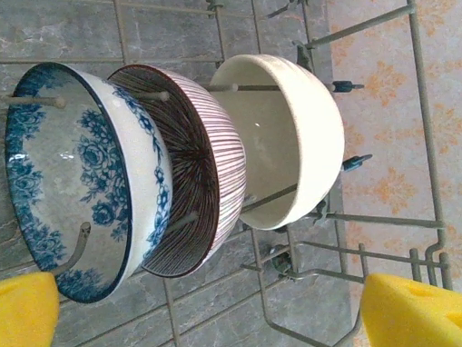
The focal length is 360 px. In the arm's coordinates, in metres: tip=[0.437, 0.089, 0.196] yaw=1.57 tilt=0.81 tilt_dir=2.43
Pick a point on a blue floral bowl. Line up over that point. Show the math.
Blue floral bowl: at (79, 178)
Spot straight below the gripper: (125, 260)
Error right in the image ≈ 0.003 m
Error up in the image ≈ 0.038 m
Image right, in the arm's axes = (cos(yaw), sin(yaw)) = (cos(1.57), sin(1.57)) = (0.001, 1.000)
Image up, in the arm's axes = (-sin(yaw), cos(yaw)) = (-1.000, 0.001)
Move = error right × image right + error up × image up = 0.003 × (0.001, 1.000) + 0.038 × (-1.000, 0.001) = (-0.038, 0.003) m
Target = tip + move = (0.437, 0.089) + (-0.038, 0.003) = (0.399, 0.092) m
Length of the move = √((-0.038)² + 0.003²) = 0.038 m
Lined up before the move (within 0.02 m)? 0.038 ≥ 0.02, so no
